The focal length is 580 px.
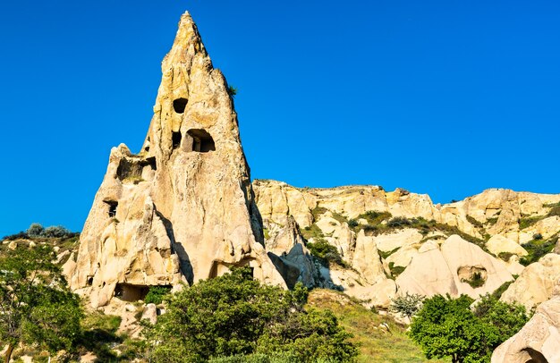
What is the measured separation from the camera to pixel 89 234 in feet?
126

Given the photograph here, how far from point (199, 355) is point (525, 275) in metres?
25.7

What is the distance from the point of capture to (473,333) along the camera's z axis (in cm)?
2606

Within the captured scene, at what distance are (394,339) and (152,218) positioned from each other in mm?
16749

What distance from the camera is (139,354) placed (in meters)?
28.3

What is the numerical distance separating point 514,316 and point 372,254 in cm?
2973

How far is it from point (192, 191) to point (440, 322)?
17.6 meters

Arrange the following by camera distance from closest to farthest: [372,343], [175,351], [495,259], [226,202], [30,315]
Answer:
[175,351] → [30,315] → [372,343] → [226,202] → [495,259]

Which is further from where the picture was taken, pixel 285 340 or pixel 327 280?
pixel 327 280

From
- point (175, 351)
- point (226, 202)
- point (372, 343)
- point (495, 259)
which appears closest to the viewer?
point (175, 351)

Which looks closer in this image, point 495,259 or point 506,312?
point 506,312

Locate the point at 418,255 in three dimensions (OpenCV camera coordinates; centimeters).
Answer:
(1245, 665, 5241)

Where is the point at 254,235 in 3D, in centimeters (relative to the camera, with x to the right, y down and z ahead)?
(-168, 357, 3841)

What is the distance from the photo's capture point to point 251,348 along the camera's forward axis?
72.0 feet

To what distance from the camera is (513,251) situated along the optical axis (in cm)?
7000

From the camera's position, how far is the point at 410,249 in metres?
70.1

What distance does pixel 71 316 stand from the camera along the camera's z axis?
25.8 meters

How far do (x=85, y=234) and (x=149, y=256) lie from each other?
6394mm

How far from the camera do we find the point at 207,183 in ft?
129

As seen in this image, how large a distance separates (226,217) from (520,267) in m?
29.8

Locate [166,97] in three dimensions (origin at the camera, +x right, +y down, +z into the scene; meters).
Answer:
(-8.30, -6.20, 42.66)

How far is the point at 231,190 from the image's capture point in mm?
38875

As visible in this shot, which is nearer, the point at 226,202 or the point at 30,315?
the point at 30,315
